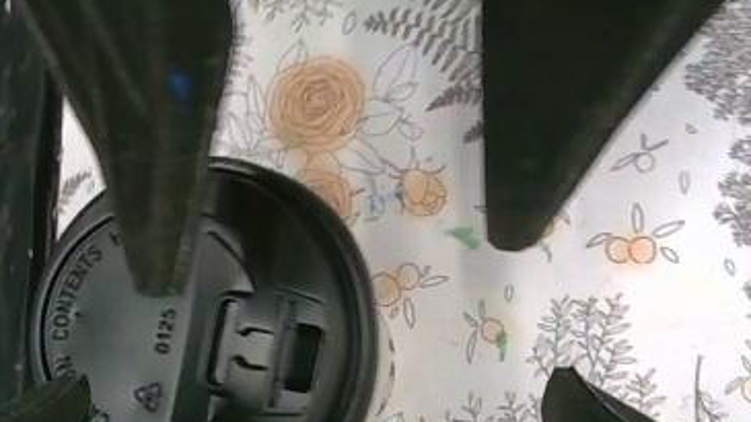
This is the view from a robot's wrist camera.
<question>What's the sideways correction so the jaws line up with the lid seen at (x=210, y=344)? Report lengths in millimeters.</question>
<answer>Left 25 mm</answer>
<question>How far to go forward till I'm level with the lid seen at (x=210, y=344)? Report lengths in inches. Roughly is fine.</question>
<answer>1 in</answer>
